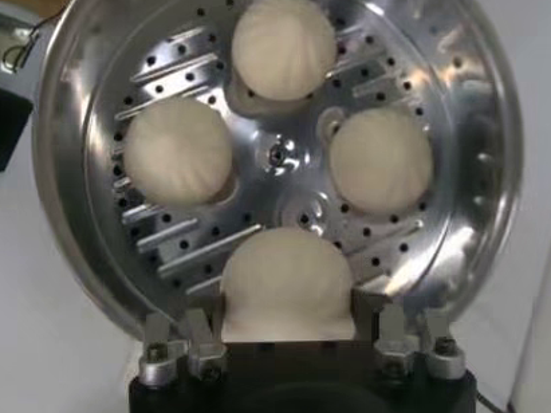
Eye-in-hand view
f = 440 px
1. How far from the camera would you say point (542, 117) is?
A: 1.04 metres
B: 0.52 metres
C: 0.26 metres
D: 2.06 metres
B
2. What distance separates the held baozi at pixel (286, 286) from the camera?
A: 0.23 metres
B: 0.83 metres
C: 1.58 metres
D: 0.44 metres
A
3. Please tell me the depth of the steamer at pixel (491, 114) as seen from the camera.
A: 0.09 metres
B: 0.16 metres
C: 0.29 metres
C
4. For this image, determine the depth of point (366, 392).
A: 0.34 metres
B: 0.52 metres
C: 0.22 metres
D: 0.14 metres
D
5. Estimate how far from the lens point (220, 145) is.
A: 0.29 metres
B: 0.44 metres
A
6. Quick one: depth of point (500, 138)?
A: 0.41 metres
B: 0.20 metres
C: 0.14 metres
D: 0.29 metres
D
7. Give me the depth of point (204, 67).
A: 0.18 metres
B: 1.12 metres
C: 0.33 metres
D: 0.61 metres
C
